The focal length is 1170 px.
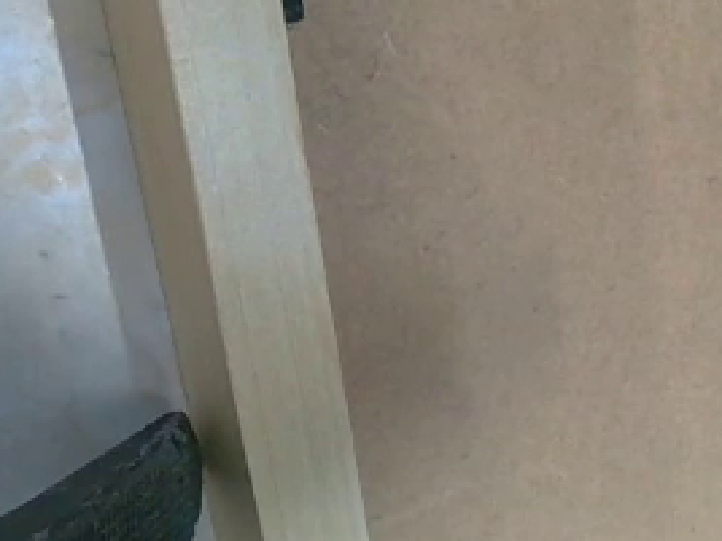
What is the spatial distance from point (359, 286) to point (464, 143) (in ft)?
0.09

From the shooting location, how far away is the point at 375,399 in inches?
6.48

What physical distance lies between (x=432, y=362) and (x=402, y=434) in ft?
0.04

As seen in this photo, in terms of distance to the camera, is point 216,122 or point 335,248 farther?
point 335,248

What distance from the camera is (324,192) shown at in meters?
0.15

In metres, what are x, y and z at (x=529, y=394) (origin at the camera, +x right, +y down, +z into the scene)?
(0.027, 0.019, 0.181)

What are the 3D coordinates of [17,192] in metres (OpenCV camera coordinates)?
(-0.039, -0.009, 0.137)

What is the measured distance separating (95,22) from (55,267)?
0.095 ft

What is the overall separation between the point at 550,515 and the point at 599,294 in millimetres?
37

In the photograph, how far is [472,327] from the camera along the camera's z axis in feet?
0.57

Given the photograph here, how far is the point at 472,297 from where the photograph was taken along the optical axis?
0.17 m

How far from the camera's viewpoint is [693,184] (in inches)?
7.75

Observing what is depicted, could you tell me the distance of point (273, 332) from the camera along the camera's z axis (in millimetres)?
146

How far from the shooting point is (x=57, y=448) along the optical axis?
145mm

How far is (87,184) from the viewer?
14.2 cm

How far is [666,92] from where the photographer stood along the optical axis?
0.19 m

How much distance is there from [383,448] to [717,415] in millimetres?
76

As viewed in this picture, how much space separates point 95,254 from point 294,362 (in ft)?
0.09

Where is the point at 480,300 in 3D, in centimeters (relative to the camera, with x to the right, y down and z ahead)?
(1.8, 0.4, 17.3)
